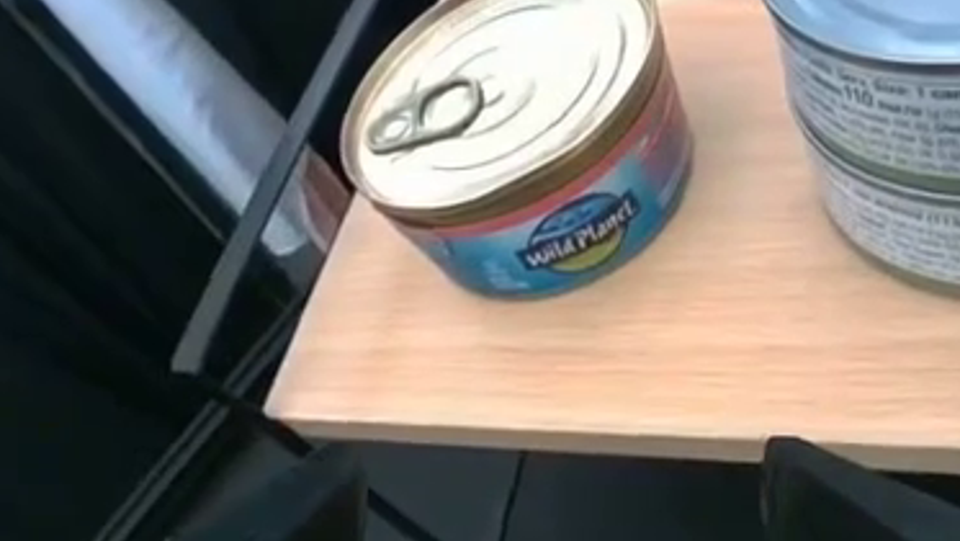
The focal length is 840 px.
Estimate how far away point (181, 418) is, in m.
1.363
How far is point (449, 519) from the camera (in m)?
0.371
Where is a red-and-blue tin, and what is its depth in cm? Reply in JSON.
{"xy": [510, 124], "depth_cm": 19.4}
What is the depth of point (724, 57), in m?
0.233
